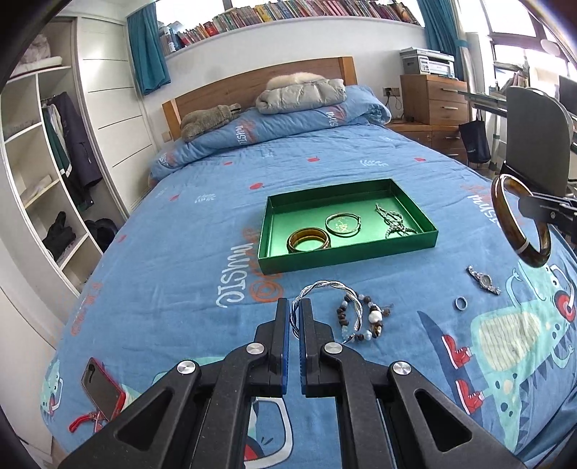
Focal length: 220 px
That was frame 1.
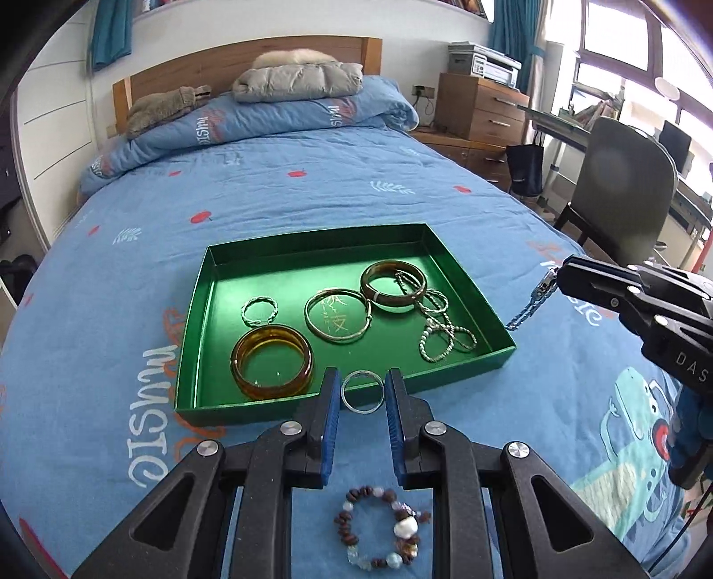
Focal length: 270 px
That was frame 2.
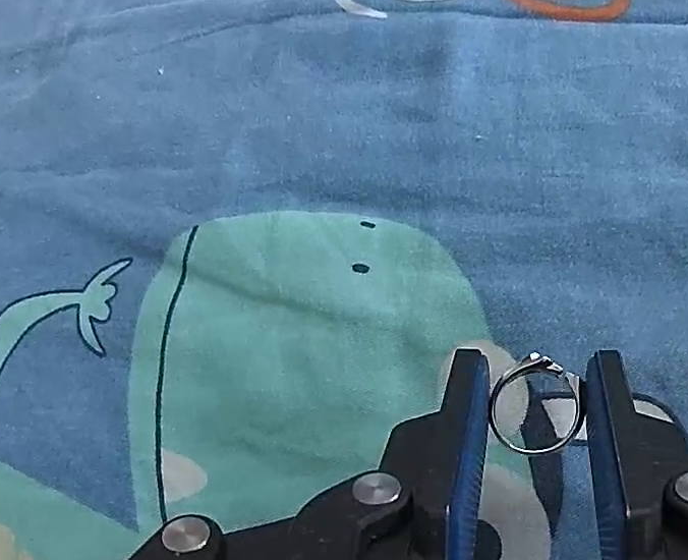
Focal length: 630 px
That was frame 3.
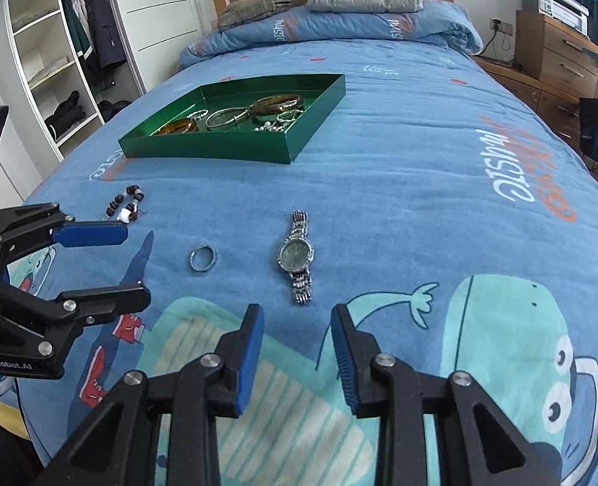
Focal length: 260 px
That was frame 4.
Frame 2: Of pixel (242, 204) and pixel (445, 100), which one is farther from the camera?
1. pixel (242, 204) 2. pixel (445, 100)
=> 2. pixel (445, 100)
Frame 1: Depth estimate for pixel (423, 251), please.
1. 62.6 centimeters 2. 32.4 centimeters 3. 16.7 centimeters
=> 2. 32.4 centimeters
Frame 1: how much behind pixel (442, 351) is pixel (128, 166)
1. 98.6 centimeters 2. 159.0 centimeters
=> 1. 98.6 centimeters
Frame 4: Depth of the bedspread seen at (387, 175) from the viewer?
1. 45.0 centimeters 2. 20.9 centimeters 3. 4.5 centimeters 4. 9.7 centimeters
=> 2. 20.9 centimeters
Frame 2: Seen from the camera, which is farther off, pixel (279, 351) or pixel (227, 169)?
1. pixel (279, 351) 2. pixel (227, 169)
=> 2. pixel (227, 169)
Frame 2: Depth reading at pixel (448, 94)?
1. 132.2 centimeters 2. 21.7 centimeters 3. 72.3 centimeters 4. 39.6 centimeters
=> 1. 132.2 centimeters
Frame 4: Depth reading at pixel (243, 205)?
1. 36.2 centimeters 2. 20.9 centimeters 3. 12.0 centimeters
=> 2. 20.9 centimeters
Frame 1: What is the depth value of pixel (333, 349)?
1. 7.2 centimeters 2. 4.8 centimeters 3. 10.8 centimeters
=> 1. 7.2 centimeters
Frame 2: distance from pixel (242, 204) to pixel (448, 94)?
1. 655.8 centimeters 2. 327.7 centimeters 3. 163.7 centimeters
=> 3. 163.7 centimeters
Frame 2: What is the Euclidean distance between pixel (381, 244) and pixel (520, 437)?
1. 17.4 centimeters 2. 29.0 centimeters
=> 2. 29.0 centimeters
